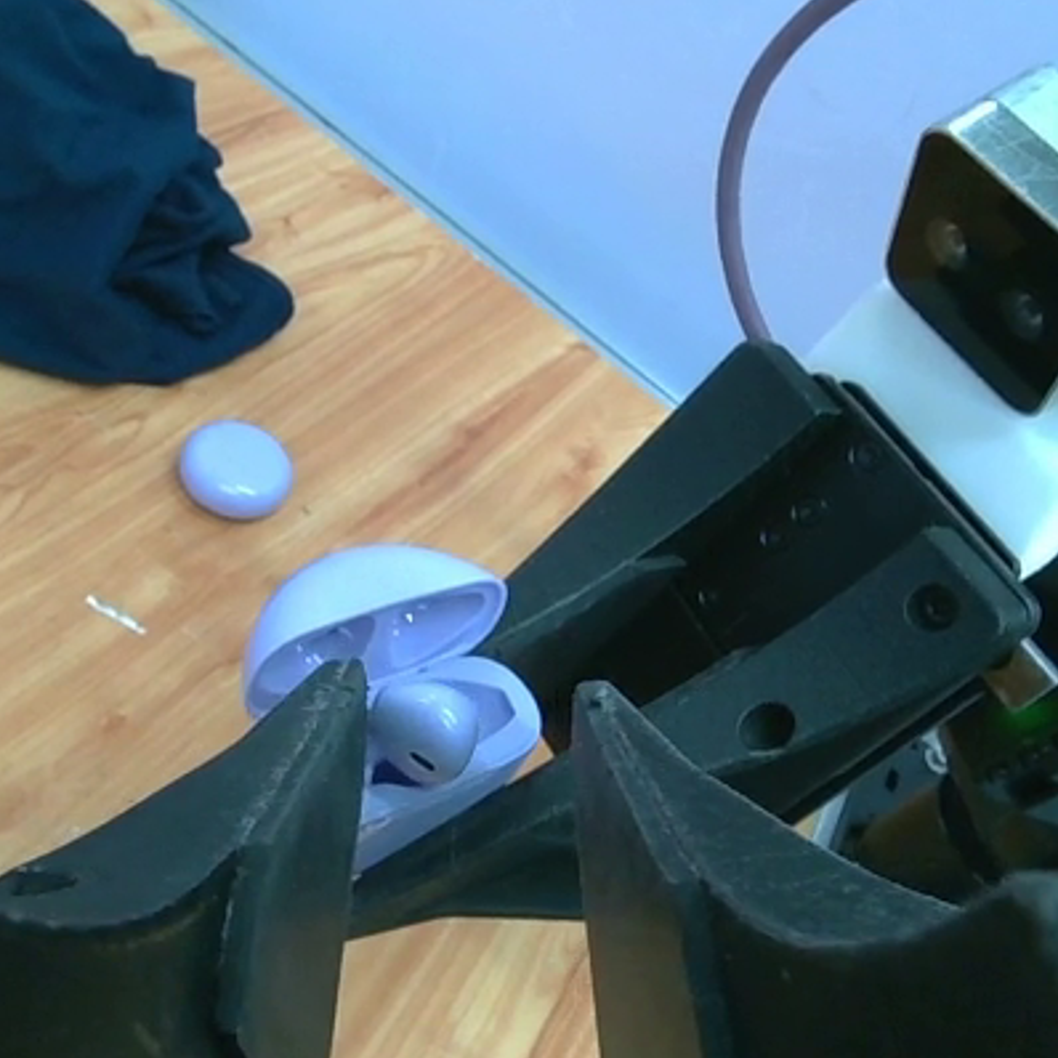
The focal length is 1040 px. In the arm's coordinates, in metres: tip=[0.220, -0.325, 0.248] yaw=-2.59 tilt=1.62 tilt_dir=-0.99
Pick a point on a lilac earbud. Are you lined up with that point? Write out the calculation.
Lilac earbud: pixel (426, 724)
Where the gripper would land if lowered vertically: (426, 746)
Offset right in the image ≈ -0.002 m
Offset up in the image ≈ 0.003 m
Image right, in the arm's axes = (cos(yaw), sin(yaw)) = (cos(-2.59), sin(-2.59)) = (-0.852, -0.524)
Image up, in the arm's axes = (-sin(yaw), cos(yaw)) = (0.524, -0.852)
Move = offset right * image right + offset up * image up = -0.002 * (-0.852, -0.524) + 0.003 * (0.524, -0.852) = (0.003, -0.002) m
Target = tip + move = (0.220, -0.325) + (0.003, -0.002) = (0.223, -0.327) m
Length of the move = sqrt(0.003^2 + (-0.002)^2) = 0.004 m
Lined up (within 0.02 m)? 0.004 < 0.02, so yes
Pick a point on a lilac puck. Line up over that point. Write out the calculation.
Lilac puck: pixel (235, 466)
Where the gripper would land if lowered vertically: (426, 746)
Offset right in the image ≈ -0.027 m
Offset up in the image ≈ 0.252 m
Image right, in the arm's axes = (cos(yaw), sin(yaw)) = (cos(-2.59), sin(-2.59)) = (-0.852, -0.524)
Image up, in the arm's axes = (-sin(yaw), cos(yaw)) = (0.524, -0.852)
Move = offset right * image right + offset up * image up = -0.027 * (-0.852, -0.524) + 0.252 * (0.524, -0.852) = (0.155, -0.201) m
Target = tip + move = (0.220, -0.325) + (0.155, -0.201) = (0.375, -0.526) m
Length of the move = sqrt(0.155^2 + (-0.201)^2) = 0.254 m
Lined up to begin with (within 0.02 m)? 0.254 >= 0.02, so no
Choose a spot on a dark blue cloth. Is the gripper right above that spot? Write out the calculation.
Dark blue cloth: pixel (17, 198)
Where the gripper would land if lowered vertically: (426, 746)
Offset right in the image ≈ -0.146 m
Offset up in the image ≈ 0.316 m
Image right, in the arm's axes = (cos(yaw), sin(yaw)) = (cos(-2.59), sin(-2.59)) = (-0.852, -0.524)
Image up, in the arm's axes = (-sin(yaw), cos(yaw)) = (0.524, -0.852)
Move = offset right * image right + offset up * image up = -0.146 * (-0.852, -0.524) + 0.316 * (0.524, -0.852) = (0.290, -0.193) m
Target = tip + move = (0.220, -0.325) + (0.290, -0.193) = (0.510, -0.518) m
Length of the move = sqrt(0.290^2 + (-0.193)^2) = 0.348 m
Lined up (within 0.02 m)? 0.348 >= 0.02, so no
